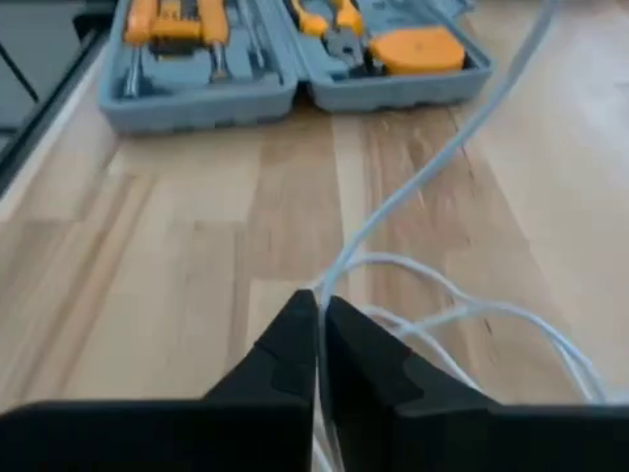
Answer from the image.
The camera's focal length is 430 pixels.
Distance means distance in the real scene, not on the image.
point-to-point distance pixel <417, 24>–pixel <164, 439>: 14 in
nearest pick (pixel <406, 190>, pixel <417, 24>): pixel <406, 190>
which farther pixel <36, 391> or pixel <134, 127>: pixel <134, 127>
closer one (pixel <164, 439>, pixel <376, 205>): pixel <164, 439>
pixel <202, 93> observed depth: 10 in
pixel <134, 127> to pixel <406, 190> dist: 6 in
